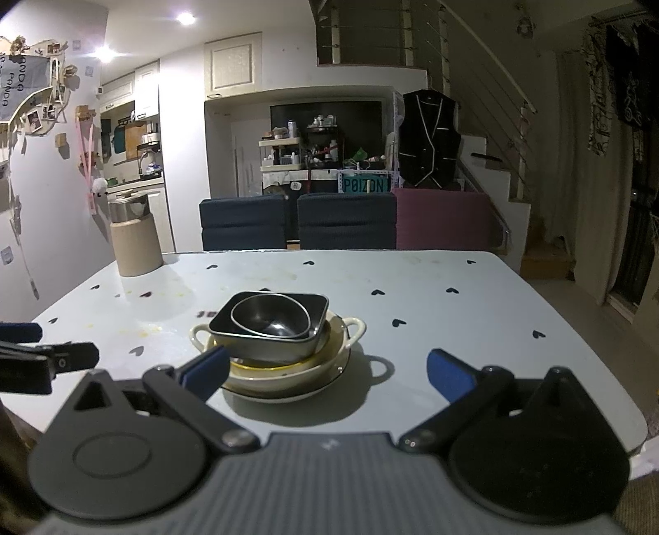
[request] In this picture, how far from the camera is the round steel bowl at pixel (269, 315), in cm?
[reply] 40.0
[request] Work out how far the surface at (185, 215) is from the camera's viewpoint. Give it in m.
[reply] 2.313
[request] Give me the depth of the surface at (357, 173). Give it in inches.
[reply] 84.0
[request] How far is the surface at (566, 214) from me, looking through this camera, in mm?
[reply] 2257
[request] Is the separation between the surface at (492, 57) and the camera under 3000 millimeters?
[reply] Yes
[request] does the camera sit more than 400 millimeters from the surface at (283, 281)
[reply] Yes
